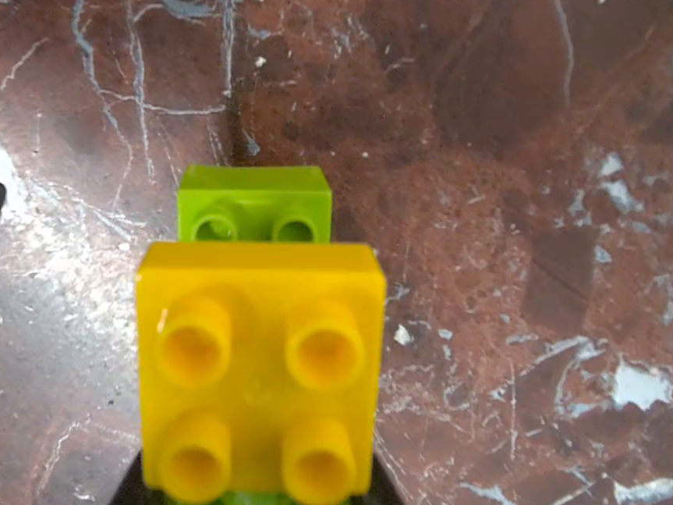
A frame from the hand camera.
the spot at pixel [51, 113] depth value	5.0 inches.
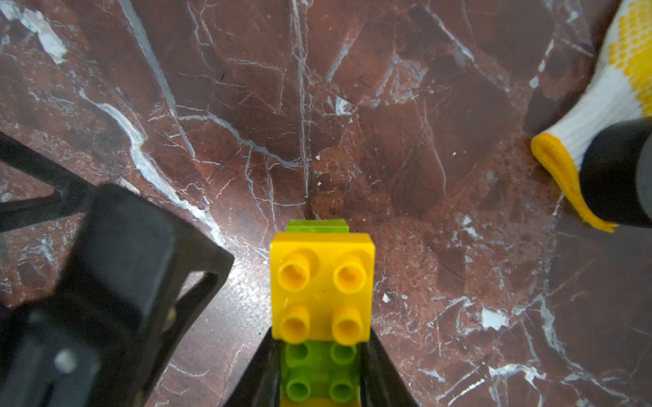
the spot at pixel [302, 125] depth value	5.7 inches.
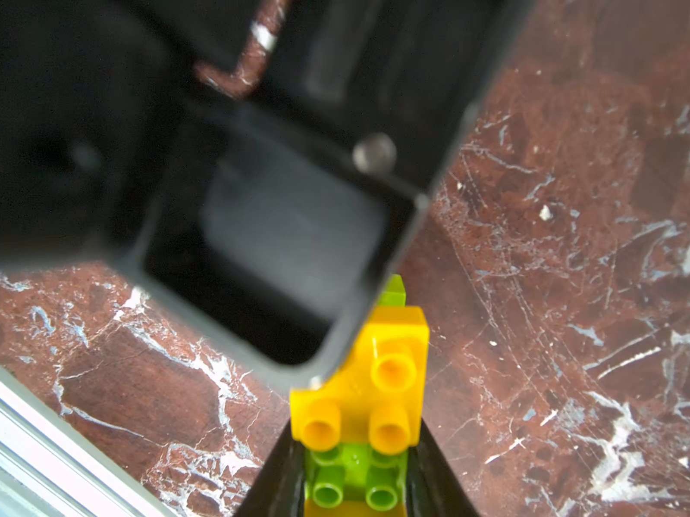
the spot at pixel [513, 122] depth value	4.7 inches.
